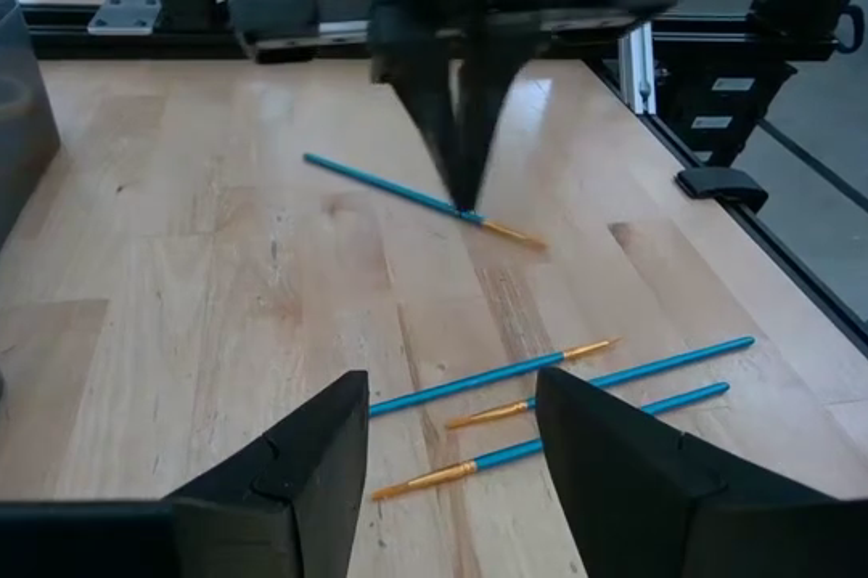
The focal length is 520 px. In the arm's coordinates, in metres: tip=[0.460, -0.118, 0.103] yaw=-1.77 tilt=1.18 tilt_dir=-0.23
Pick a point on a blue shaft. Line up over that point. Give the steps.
Blue shaft: pixel (528, 448)
Spot straight below the gripper: (407, 568)
Error right in the image ≈ 0.049 m
Error up in the image ≈ 0.047 m
Image right, in the arm's axes = (cos(yaw), sin(yaw)) = (cos(-1.77), sin(-1.77)) = (-0.198, -0.980)
Image up, in the arm's axes = (-sin(yaw), cos(yaw)) = (0.980, -0.198)
Move = error right × image right + error up × image up = 0.049 × (-0.198, -0.980) + 0.047 × (0.980, -0.198) = (0.036, -0.057) m
New position = tip + move = (0.460, -0.118) + (0.036, -0.057) = (0.496, -0.175) m
Length of the move = √(0.036² + (-0.057)²) = 0.067 m
Lined up before the move (within 0.02 m)? 0.067 ≥ 0.02, so no
